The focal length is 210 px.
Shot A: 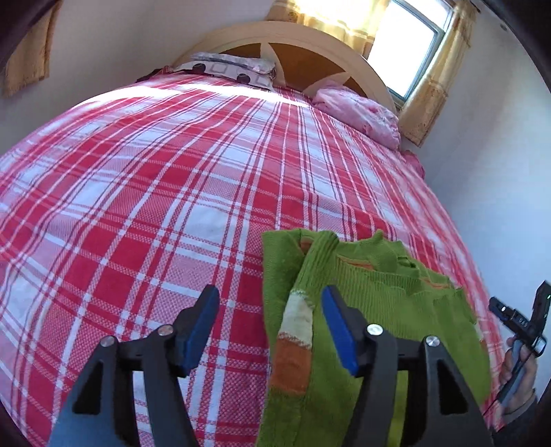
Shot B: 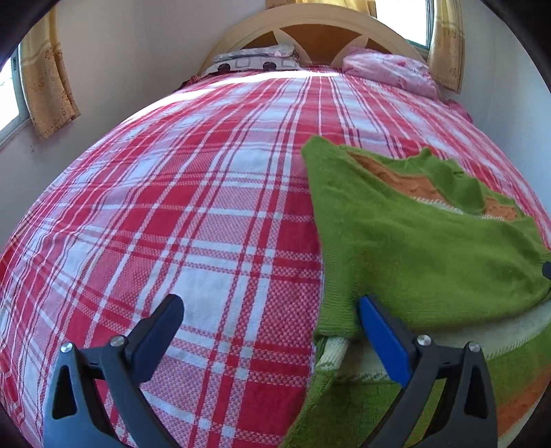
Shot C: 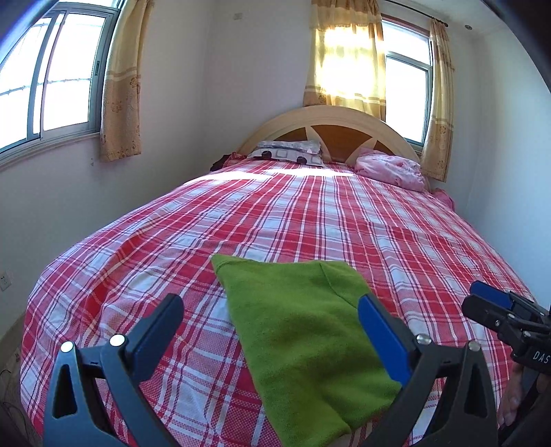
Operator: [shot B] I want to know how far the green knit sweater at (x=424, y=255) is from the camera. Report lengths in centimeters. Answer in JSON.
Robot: {"estimate_cm": 11.4}
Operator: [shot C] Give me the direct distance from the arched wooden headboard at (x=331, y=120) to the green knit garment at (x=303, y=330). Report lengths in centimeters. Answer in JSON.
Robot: {"estimate_cm": 189.2}
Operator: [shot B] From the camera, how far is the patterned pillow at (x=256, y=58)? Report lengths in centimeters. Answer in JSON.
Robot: {"estimate_cm": 93.5}
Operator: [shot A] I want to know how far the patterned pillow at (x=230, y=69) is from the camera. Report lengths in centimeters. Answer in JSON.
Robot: {"estimate_cm": 92.6}
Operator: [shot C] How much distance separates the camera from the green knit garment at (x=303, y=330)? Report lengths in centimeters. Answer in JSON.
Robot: {"estimate_cm": 21.8}
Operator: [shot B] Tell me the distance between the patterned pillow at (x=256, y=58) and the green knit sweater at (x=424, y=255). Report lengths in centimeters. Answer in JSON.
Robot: {"estimate_cm": 136.3}
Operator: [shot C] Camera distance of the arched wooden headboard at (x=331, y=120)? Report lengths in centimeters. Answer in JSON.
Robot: {"estimate_cm": 164.2}
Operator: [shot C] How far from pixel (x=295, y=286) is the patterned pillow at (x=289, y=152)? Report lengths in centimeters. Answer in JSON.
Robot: {"estimate_cm": 146.8}
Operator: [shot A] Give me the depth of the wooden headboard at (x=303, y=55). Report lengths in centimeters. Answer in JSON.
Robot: {"estimate_cm": 105.5}
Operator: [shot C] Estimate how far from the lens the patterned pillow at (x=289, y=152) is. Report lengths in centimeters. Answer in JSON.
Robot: {"estimate_cm": 156.5}
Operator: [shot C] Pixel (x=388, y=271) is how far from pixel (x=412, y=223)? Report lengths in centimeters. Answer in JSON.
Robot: {"estimate_cm": 40.1}
